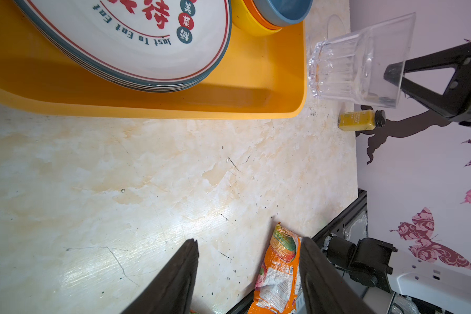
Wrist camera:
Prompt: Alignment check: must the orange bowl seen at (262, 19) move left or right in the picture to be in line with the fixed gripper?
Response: left

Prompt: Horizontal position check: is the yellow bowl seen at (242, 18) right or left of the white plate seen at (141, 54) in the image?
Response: right

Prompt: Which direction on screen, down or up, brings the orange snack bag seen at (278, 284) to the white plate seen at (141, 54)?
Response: up

